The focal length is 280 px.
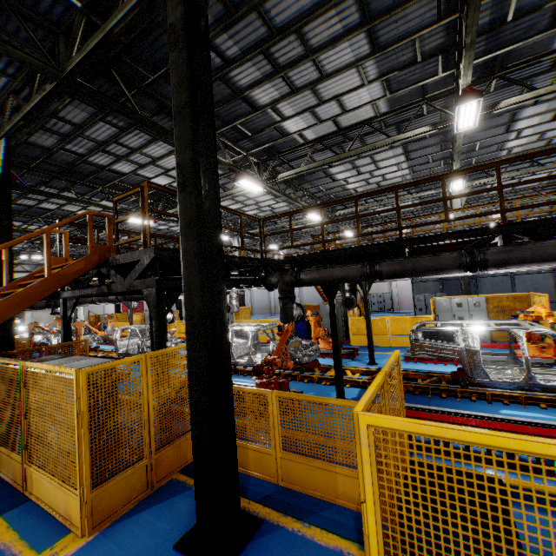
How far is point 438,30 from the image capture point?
22.3ft

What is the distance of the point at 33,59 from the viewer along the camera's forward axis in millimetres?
5555

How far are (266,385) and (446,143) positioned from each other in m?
12.9

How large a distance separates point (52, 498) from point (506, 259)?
8802 mm

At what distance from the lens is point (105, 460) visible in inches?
161

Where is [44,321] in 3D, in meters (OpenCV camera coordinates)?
(-24.63, 4.54, 29.36)

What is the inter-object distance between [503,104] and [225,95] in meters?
8.21

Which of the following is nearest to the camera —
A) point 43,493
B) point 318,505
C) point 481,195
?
point 318,505

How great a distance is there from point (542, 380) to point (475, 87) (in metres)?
8.87

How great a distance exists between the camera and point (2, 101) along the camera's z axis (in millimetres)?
7746

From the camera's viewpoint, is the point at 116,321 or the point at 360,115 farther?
the point at 116,321

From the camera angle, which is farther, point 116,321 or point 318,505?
point 116,321

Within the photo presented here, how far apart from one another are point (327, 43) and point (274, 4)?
1.68 meters

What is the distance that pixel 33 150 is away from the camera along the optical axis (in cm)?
1053

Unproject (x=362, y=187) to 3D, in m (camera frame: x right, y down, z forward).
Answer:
(5.21, -5.58, 17.09)

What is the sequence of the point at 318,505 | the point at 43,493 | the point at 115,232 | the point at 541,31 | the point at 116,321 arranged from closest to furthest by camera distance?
1. the point at 318,505
2. the point at 43,493
3. the point at 115,232
4. the point at 541,31
5. the point at 116,321

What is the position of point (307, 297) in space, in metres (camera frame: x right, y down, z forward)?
(3.90, 2.55, 36.22)

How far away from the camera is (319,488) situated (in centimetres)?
419

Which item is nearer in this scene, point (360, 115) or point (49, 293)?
point (49, 293)

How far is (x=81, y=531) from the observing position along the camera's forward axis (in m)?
3.80

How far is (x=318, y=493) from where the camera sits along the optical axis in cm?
420

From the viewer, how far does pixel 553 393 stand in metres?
6.52

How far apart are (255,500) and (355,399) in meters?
4.33
